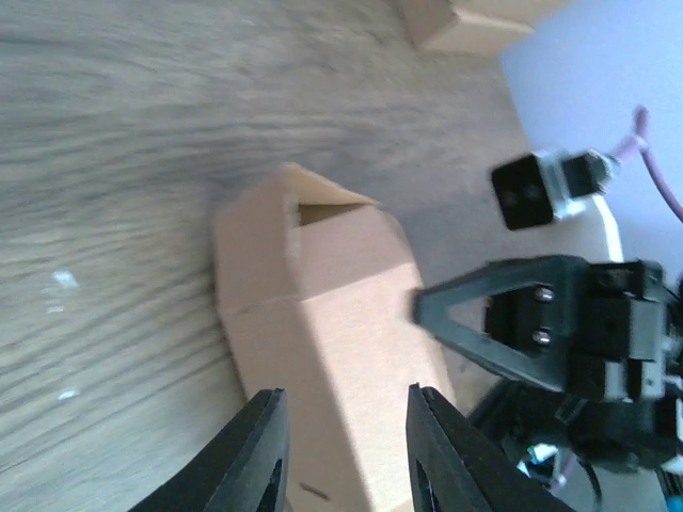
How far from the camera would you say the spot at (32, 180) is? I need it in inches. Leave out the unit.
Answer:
9.2
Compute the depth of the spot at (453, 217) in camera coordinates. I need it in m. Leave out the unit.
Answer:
0.474
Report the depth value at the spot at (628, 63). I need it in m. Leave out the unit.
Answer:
0.542
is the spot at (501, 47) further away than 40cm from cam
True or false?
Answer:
true
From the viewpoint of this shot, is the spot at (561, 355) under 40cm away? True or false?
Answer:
true
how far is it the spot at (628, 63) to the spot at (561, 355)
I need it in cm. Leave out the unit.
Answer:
53.0
